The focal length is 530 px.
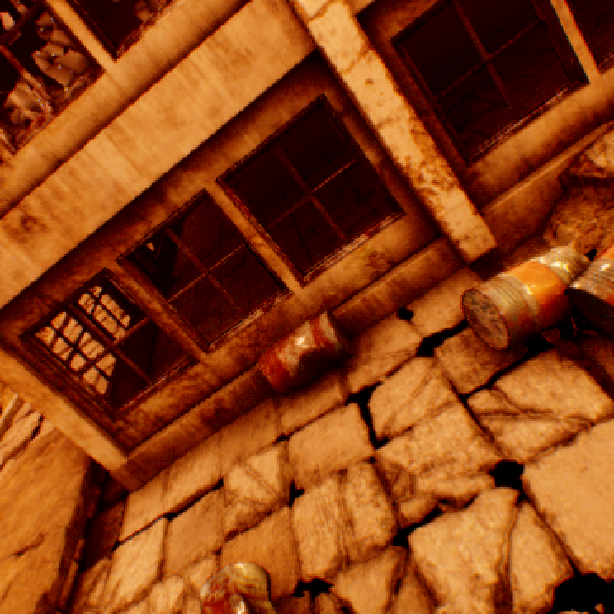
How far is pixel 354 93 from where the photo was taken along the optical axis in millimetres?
4902

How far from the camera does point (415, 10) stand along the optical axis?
15.9 ft

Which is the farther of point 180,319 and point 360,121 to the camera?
point 180,319

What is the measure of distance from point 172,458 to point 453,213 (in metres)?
4.41

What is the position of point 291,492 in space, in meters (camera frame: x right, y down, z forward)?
(-0.17, 1.67, 4.97)

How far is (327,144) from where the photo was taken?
11.4 m

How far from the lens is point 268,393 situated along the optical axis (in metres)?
6.40

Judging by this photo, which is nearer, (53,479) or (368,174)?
(368,174)

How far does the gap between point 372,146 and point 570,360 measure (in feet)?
8.68

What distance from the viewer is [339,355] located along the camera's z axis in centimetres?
564

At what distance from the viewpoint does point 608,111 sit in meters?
5.57

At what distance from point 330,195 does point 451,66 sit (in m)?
3.69

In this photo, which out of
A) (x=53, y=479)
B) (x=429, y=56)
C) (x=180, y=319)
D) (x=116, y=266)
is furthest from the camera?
(x=429, y=56)

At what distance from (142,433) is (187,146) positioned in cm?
364

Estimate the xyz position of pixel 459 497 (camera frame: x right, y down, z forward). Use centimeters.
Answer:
(105, 133, 400)

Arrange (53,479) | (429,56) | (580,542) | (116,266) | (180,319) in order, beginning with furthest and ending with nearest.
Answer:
(429,56)
(53,479)
(180,319)
(116,266)
(580,542)

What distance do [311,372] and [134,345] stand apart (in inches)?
150

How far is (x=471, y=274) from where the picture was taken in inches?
225

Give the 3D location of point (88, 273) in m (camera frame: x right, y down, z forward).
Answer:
(-2.39, -0.38, 5.50)

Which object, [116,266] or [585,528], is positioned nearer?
[585,528]

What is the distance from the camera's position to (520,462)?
391 centimetres

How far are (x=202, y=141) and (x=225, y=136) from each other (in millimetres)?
259

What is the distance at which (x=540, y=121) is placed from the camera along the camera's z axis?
5513 mm
